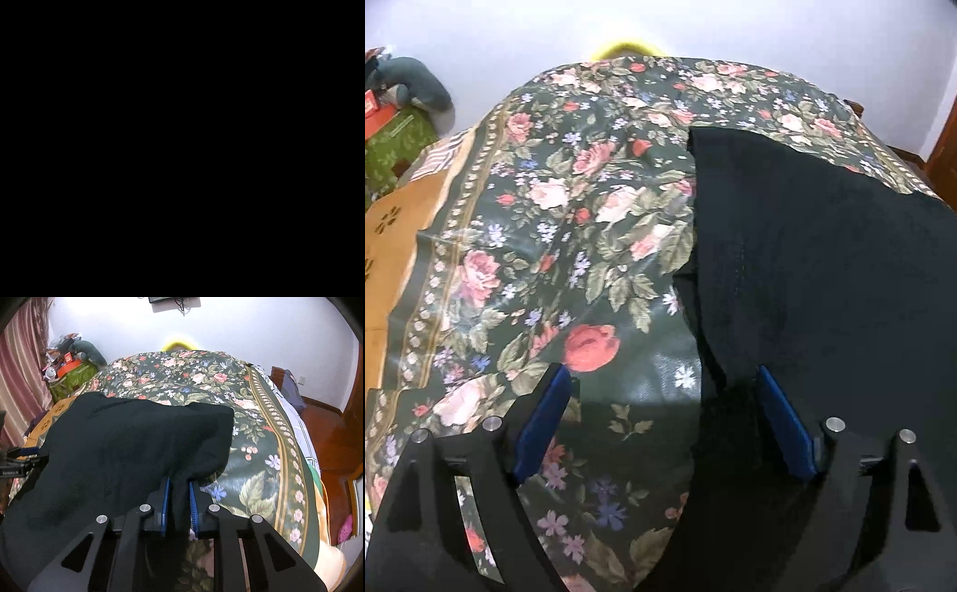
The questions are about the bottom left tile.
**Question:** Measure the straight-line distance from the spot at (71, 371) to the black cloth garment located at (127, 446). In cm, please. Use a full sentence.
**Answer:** The 3D distance between the spot at (71, 371) and the black cloth garment located at (127, 446) comes to 152.6 cm.

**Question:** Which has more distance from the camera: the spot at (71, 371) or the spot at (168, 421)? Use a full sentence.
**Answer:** Comparing the spot at (71, 371) and the spot at (168, 421), the more distant object is the spot at (71, 371).

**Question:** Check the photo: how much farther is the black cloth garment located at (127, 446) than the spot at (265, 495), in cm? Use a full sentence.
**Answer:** Relative to the spot at (265, 495), the black cloth garment located at (127, 446) is further back by 2.8 cm.

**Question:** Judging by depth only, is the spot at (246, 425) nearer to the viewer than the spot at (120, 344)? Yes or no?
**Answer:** yes

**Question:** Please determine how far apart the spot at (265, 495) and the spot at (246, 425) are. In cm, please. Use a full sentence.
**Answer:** Taking depth into account, the spot at (265, 495) and the spot at (246, 425) are 9.1 cm apart.

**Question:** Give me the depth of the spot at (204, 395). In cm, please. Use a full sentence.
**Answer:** In this image, the depth of the spot at (204, 395) is roughly 21.4 cm.

